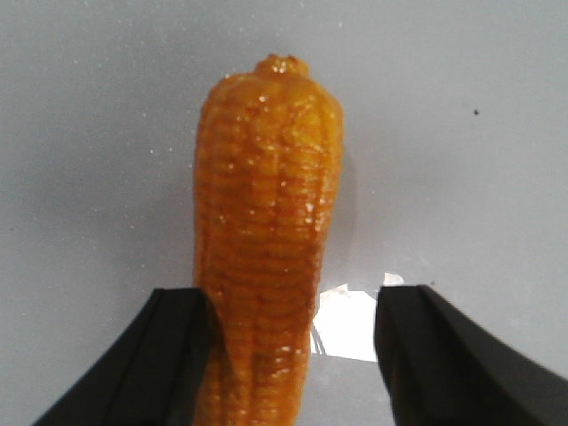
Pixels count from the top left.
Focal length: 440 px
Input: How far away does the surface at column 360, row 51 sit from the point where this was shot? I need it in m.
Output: It's 0.151 metres away.
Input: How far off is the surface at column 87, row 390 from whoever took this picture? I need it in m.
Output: Somewhere near 0.076 metres.
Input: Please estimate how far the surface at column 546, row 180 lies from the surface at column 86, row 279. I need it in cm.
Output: The distance is about 16.9 centimetres.
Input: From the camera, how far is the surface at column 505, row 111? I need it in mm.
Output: 154 millimetres from the camera.
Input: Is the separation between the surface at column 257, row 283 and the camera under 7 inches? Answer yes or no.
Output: yes
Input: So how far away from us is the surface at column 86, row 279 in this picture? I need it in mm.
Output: 163 millimetres or so.
